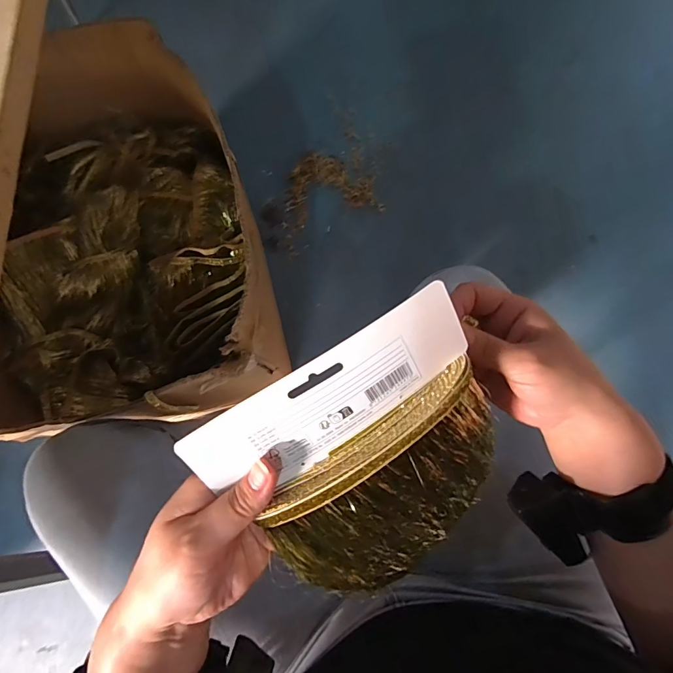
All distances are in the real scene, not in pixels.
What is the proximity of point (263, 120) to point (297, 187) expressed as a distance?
273 mm

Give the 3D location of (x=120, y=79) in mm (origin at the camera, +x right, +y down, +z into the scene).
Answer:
(-361, -429, 689)

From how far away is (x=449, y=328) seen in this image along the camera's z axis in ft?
0.74

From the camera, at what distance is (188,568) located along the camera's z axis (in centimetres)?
20.7

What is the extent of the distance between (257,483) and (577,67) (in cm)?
151.0

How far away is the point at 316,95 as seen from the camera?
1.13 meters

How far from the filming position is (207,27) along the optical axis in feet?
3.65

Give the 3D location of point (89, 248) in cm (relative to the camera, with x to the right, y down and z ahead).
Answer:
(-40.6, -14.4, 67.7)

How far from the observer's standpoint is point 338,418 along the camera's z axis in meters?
0.23

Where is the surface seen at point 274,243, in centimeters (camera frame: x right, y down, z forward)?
(-15.1, -22.8, 100.7)

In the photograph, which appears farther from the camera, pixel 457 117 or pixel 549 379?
pixel 457 117

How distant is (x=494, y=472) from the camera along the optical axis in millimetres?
422

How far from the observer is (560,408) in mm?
259

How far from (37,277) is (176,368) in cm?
26.1

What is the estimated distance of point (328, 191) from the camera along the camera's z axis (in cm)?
102.7

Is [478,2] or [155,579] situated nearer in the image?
[155,579]

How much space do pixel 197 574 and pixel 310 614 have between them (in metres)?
0.24

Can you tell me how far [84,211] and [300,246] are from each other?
19.35 inches

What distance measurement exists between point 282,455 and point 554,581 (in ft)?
1.06

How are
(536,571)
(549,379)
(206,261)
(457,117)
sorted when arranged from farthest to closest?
(457,117) → (206,261) → (536,571) → (549,379)

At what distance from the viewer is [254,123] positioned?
1122 millimetres

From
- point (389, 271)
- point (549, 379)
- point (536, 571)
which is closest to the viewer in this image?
point (549, 379)

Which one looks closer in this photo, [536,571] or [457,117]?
[536,571]
